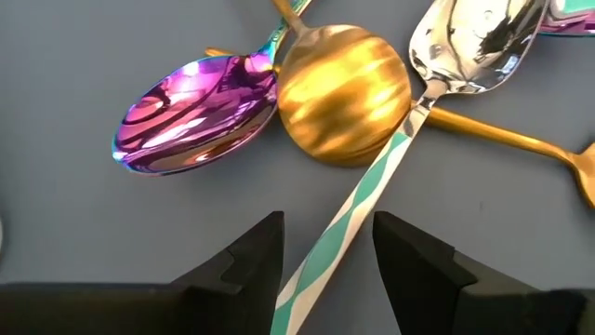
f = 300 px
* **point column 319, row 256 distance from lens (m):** 0.089
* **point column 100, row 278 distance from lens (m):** 0.115
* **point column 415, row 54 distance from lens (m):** 0.120
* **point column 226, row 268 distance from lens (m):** 0.064
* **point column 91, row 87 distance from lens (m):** 0.133
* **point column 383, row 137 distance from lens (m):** 0.108
